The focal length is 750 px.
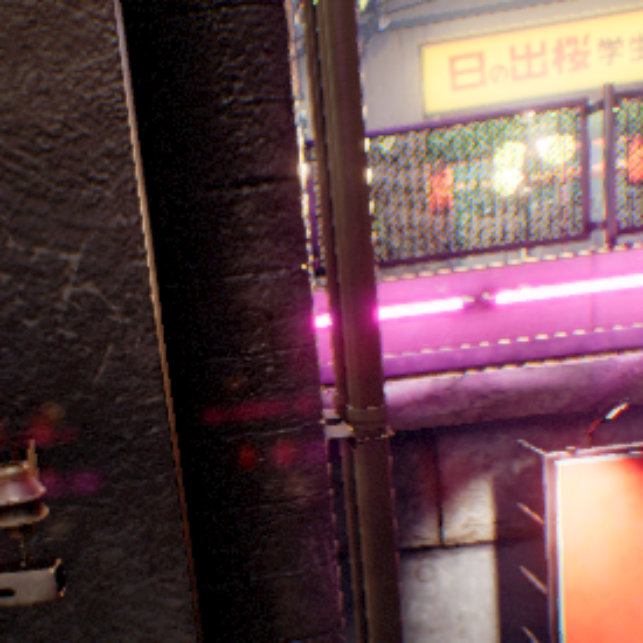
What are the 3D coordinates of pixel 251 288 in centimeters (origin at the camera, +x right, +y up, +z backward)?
(-37, 15, -381)

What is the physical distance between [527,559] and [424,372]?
1.87 meters

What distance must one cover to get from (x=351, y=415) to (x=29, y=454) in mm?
1858

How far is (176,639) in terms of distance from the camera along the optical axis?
3.46 metres

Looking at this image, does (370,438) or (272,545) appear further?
(370,438)

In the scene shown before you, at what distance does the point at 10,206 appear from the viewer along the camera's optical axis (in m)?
3.26

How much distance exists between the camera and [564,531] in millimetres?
5849

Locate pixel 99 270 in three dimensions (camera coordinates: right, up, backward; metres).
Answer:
(-1.01, 0.23, -3.33)

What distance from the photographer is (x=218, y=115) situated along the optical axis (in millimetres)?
3746

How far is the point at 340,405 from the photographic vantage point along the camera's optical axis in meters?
4.84

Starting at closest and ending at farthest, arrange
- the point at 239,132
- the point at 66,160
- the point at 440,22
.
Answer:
the point at 66,160
the point at 239,132
the point at 440,22

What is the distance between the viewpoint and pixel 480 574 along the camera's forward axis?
648cm

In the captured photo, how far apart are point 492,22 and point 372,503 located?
14990 millimetres

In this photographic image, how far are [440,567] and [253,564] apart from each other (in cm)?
301

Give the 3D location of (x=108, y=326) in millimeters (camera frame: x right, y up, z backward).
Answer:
(-974, -22, -3343)

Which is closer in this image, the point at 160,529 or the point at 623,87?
the point at 160,529

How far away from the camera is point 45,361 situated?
3310 mm

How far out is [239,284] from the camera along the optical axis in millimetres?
3799

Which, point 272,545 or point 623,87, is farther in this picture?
point 623,87

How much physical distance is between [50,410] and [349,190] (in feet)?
6.43

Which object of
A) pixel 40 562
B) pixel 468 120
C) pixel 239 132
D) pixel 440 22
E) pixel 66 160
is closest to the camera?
pixel 40 562

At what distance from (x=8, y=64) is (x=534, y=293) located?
14.9ft

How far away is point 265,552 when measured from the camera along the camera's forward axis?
3.88m
